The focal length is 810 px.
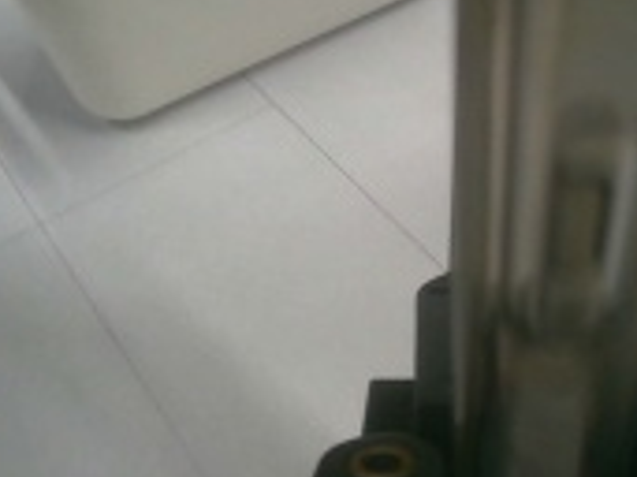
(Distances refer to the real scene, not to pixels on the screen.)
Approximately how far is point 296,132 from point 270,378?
0.337 feet

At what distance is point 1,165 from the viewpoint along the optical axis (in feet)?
1.025

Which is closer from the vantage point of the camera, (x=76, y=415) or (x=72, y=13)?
(x=76, y=415)

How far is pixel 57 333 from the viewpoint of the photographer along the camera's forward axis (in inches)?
10.18

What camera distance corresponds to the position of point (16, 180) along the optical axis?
0.306 m

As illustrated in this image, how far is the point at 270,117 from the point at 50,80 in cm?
9.5

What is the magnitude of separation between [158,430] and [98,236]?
0.080 meters

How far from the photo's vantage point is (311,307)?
249 millimetres

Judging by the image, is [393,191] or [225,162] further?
[225,162]

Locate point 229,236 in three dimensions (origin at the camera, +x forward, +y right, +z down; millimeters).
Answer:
(273, -28, 0)

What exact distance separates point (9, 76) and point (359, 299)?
0.186 meters

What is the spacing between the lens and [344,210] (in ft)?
0.894

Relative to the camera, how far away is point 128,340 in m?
0.252

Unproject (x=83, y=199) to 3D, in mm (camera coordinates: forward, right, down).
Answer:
(295, -79, -13)

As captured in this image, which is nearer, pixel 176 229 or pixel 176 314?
pixel 176 314

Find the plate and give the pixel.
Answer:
(601,132)

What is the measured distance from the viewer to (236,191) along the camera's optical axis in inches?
11.27

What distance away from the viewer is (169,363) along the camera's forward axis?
0.244 metres
